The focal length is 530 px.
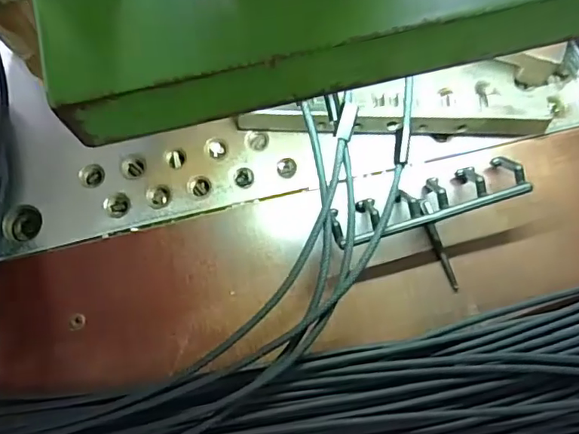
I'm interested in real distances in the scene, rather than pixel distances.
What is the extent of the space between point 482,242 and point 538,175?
55mm

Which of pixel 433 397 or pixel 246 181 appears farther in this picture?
pixel 246 181

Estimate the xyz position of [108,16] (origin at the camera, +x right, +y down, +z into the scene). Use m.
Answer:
(-0.058, -0.064, 0.170)

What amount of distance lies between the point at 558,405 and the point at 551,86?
0.614 feet

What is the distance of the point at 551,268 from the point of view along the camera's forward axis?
301mm

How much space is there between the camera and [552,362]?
266mm

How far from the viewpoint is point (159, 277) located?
298 mm

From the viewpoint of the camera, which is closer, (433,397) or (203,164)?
(433,397)

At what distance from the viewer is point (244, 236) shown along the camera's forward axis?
302 mm

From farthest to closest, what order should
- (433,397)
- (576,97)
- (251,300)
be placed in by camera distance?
(576,97) → (251,300) → (433,397)

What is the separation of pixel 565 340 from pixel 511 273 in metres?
0.044

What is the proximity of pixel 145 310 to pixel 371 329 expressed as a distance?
124 millimetres

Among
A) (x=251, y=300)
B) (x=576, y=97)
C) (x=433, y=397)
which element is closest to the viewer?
(x=433, y=397)

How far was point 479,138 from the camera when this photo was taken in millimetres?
312

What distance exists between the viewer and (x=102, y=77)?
0.164 metres

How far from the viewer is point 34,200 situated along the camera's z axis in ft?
1.019

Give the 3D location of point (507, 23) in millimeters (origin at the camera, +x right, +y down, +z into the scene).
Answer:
(74, -66, 180)

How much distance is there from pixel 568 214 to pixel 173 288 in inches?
9.15

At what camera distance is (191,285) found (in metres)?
0.296

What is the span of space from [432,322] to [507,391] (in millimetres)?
50

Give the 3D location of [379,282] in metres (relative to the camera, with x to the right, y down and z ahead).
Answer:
(0.050, 0.037, 0.296)

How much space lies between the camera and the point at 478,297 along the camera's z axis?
29.4 cm

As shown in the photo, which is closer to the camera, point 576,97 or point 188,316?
point 188,316
